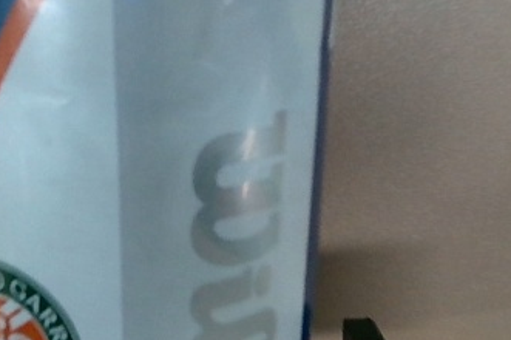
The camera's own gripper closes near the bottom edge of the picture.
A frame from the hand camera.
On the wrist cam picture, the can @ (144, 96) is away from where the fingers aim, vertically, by 7 cm up.
